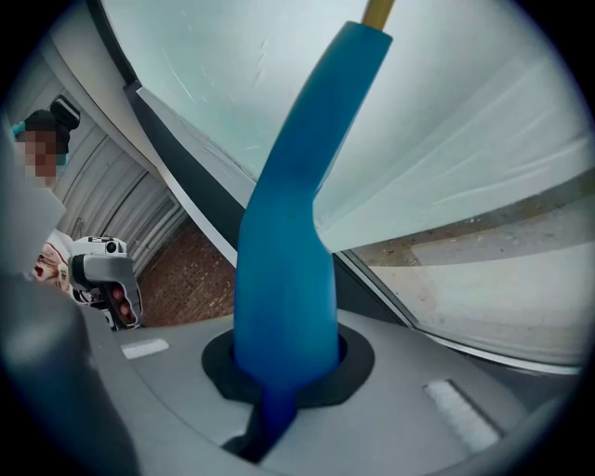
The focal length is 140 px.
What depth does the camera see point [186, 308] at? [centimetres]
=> Looks like 181.0 cm.
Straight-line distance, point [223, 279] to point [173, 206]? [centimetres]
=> Roughly 137.4 cm in a straight line.
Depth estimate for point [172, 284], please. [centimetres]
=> 184.6 cm or so.
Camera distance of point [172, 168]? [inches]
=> 10.5 in, roughly.
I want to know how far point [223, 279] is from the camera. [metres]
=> It's roughly 2.019 m from the lens.
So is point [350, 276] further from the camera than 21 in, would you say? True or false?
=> false
